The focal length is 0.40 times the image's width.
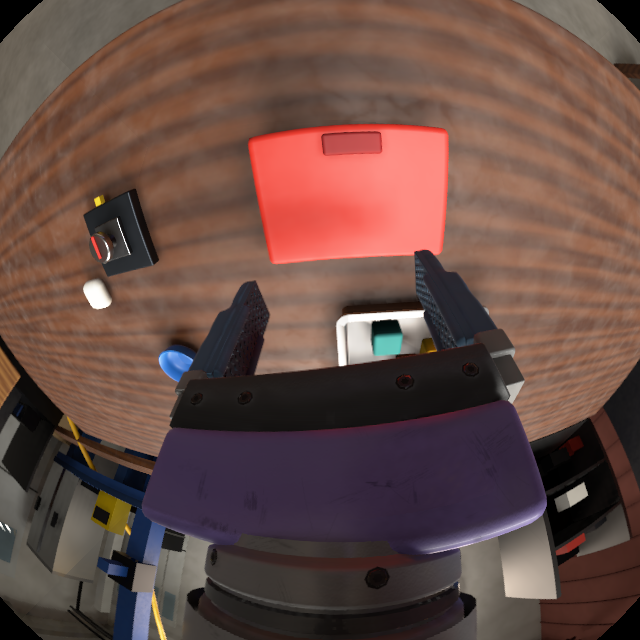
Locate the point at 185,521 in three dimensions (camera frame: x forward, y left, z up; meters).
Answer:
(0.039, 0.030, -0.046)

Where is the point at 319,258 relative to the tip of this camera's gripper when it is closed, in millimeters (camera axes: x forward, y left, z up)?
(95, 11, 39)

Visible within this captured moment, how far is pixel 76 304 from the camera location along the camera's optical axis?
35.5cm

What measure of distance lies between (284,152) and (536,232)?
34.4cm

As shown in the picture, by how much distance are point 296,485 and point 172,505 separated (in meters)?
0.032

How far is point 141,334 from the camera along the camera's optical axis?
39.5 centimetres

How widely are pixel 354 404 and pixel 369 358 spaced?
0.353 meters

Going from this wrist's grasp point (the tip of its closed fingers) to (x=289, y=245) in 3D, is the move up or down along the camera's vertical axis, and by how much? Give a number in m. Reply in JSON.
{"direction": "up", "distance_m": 0.050}

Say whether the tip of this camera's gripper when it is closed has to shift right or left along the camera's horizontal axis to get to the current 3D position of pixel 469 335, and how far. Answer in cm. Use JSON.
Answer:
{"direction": "right", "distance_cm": 4.1}

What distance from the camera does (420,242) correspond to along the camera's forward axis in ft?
0.754

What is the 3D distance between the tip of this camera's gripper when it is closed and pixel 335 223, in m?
0.098

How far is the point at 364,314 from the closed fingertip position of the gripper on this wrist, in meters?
0.164

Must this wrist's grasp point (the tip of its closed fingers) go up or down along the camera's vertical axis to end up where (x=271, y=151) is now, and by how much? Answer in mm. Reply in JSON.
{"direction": "up", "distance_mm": 123}

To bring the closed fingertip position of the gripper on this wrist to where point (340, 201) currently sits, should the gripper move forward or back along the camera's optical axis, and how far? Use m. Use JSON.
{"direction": "forward", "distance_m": 0.058}

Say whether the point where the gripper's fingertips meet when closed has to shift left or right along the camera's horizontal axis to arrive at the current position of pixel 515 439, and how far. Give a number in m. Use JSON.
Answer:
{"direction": "right", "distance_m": 0.031}

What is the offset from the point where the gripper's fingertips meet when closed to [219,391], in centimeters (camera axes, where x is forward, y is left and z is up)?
(-8.1, 4.1, -4.3)

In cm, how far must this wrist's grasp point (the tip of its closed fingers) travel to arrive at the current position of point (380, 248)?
10.9

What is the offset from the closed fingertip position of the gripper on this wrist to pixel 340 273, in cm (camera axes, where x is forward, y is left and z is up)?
(16.3, -1.5, 3.7)

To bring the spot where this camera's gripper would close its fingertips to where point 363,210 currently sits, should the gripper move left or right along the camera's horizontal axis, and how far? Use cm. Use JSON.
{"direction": "right", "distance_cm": 2.9}

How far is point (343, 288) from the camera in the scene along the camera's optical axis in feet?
1.077
